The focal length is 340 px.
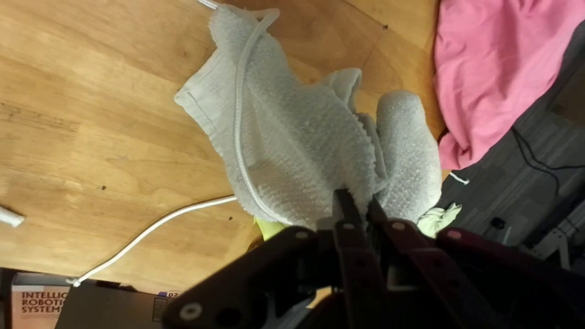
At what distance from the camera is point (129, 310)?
2.825 feet

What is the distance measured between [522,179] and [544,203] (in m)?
0.33

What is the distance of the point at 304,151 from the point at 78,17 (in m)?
0.27

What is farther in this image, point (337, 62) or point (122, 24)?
point (337, 62)

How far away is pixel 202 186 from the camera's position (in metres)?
0.43

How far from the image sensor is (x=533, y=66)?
1.256 feet

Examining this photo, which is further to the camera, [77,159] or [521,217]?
[521,217]

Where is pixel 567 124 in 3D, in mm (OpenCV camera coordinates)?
(1439, -218, 1764)

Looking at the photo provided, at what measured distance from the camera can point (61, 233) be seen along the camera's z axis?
41.1cm

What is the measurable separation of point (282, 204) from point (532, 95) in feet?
1.33

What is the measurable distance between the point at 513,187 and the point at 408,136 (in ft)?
6.92

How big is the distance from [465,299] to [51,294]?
105.4cm

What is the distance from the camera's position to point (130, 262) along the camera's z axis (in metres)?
0.46

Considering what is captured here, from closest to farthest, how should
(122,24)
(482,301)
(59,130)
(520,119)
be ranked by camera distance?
(482,301) < (122,24) < (59,130) < (520,119)

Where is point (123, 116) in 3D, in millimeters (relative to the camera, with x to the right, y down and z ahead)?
(-184, -54, 361)

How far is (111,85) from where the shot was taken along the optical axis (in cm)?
34.3

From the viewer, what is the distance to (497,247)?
0.373ft

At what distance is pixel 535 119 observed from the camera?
66.70 inches

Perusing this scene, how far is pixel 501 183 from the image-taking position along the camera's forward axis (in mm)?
1884

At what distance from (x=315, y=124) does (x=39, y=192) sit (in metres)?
0.36

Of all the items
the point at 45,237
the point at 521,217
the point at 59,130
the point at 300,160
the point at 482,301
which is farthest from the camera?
the point at 521,217

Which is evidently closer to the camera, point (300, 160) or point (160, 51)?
point (300, 160)

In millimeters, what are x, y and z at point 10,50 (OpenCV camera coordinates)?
(-260, -107, 308)
